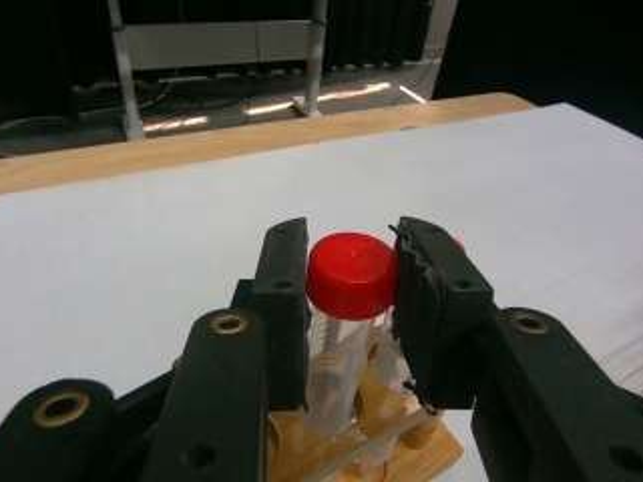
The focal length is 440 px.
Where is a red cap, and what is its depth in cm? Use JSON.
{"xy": [350, 284], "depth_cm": 9.0}
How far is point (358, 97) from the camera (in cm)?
215.2
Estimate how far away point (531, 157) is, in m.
0.471
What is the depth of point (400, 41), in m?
2.456
